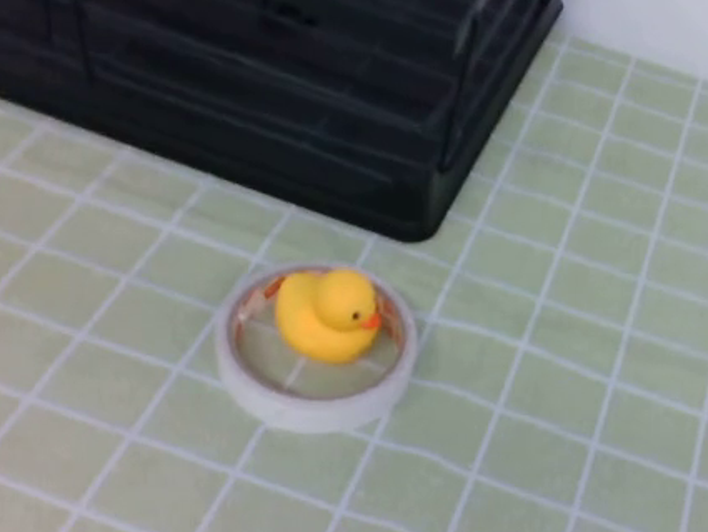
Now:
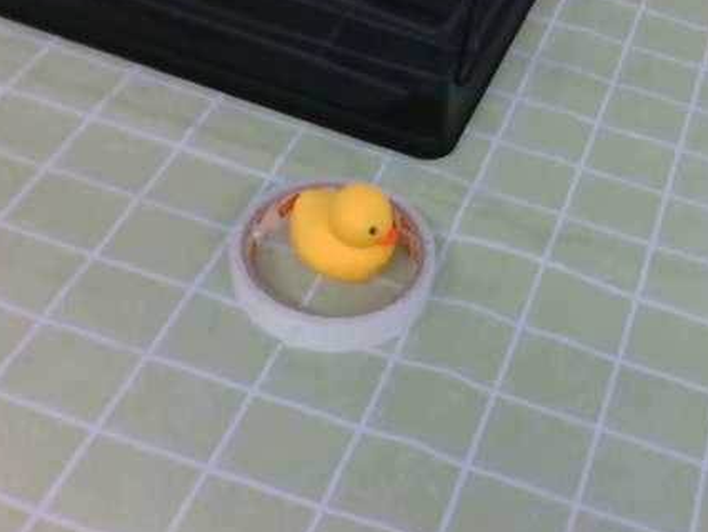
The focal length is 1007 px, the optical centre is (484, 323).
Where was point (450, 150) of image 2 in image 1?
[432, 234]
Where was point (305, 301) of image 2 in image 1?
[288, 382]
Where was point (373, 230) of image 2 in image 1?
[357, 315]
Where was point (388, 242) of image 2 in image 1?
[371, 326]
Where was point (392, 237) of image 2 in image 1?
[375, 322]
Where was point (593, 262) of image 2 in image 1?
[571, 346]
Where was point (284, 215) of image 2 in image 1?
[269, 297]
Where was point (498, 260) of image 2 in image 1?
[478, 344]
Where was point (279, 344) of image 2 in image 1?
[261, 426]
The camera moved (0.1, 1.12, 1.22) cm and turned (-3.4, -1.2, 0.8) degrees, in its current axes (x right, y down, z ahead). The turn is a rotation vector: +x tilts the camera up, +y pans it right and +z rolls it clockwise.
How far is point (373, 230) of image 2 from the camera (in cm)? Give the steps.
Match in image 1: (357, 315)
Lens distortion: small
Without the rotation = (357, 315) rotated by (3.4, 1.2, -0.8) degrees = (378, 257)
Shift in y = 257 - 230 = 27 px
Pixels from centre = 257 - 323 = -66 px
Depth = (focal length * move down - pixels from centre * move ahead) / shift = (1007 * 1.12 - (-66) * 1.22) / 27 = (1127.84 - (-80.52)) / 27 = 1208.36 / 27 = 44.8 cm
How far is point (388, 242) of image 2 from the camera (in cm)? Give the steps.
Match in image 1: (371, 326)
Lens distortion: small
Without the rotation = (371, 326) rotated by (3.4, 1.2, -0.8) degrees = (392, 268)
Shift in y = 268 - 242 = 26 px
Pixels from centre = 268 - 323 = -55 px
Depth = (focal length * move down - pixels from centre * move ahead) / shift = (1007 * 1.12 - (-55) * 1.22) / 26 = (1127.84 - (-67.1)) / 26 = 1194.94 / 26 = 46.0 cm
